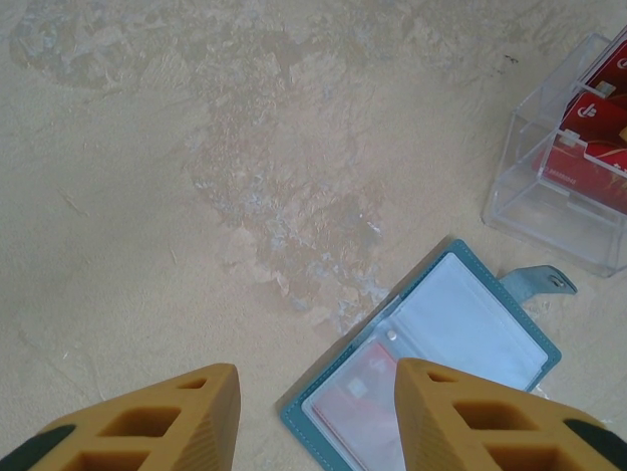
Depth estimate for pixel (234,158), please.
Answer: 9.8 inches
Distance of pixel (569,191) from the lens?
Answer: 11.0 inches
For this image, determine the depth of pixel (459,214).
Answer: 10.6 inches
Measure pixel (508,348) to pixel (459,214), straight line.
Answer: 3.6 inches
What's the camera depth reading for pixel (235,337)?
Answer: 8.9 inches
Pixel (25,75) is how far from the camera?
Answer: 9.2 inches
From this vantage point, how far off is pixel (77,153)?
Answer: 9.1 inches
